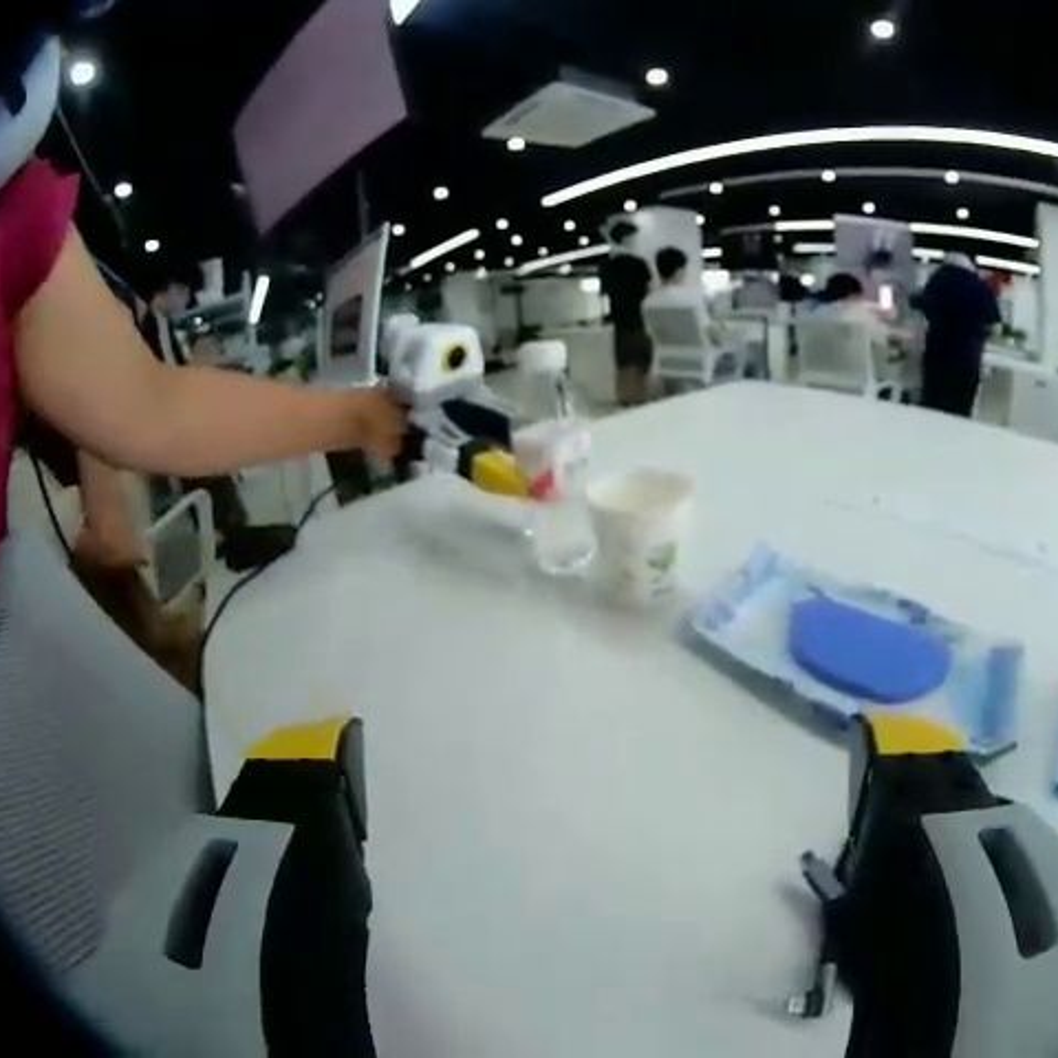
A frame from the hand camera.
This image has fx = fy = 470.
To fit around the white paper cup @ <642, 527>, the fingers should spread 0.05 metres.
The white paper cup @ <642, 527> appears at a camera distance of 0.28 metres.
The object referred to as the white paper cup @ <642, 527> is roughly 0.09 metres long.
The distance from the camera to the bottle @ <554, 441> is 0.32 metres.
